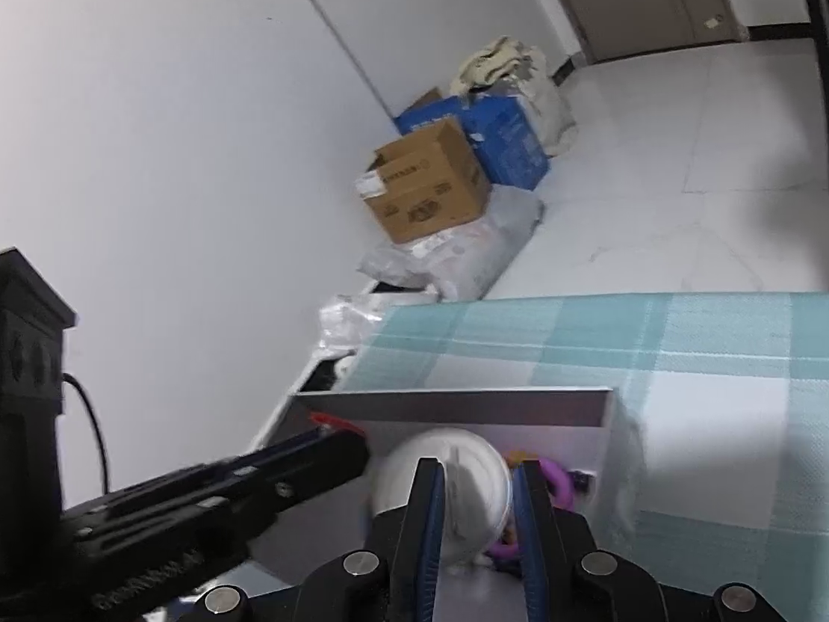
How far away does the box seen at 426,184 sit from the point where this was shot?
103.7 cm.
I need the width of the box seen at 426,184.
29.1 cm.
